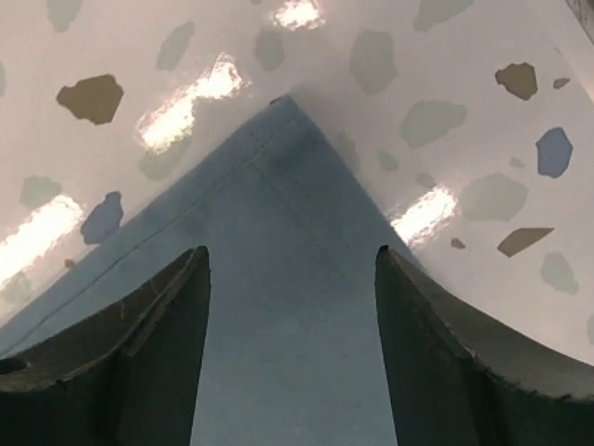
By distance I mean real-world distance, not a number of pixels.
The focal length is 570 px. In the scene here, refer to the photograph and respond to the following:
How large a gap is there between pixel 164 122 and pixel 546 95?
0.391 ft

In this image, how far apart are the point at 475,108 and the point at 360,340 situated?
0.279ft

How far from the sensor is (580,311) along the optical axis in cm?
19.6

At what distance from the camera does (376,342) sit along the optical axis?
0.644 feet

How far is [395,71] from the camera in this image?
0.17m

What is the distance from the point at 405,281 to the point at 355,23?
0.289 feet

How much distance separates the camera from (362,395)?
20.1 cm

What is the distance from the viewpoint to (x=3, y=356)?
193mm

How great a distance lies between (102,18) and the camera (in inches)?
6.52

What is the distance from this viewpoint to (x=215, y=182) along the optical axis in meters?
0.18

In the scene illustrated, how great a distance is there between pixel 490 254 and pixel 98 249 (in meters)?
0.13

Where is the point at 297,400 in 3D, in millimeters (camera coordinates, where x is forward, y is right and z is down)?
(201, 0, 61)

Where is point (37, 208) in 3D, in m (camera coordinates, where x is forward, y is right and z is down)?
(0.180, -0.082, -0.005)

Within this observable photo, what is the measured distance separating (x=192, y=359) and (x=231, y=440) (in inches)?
3.58

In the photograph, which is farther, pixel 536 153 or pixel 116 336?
pixel 536 153

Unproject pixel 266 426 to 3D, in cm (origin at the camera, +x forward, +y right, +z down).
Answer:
(20.3, -1.1, 7.1)

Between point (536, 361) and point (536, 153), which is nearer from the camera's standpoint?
point (536, 361)

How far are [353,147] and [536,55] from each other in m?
0.06

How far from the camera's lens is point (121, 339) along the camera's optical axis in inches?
3.44

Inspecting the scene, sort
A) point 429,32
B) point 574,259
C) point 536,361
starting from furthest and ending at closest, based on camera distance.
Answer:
point 574,259 → point 429,32 → point 536,361

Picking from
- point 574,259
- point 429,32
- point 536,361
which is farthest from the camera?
point 574,259

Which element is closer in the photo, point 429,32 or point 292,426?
point 429,32

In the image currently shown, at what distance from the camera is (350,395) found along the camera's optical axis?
0.20 m
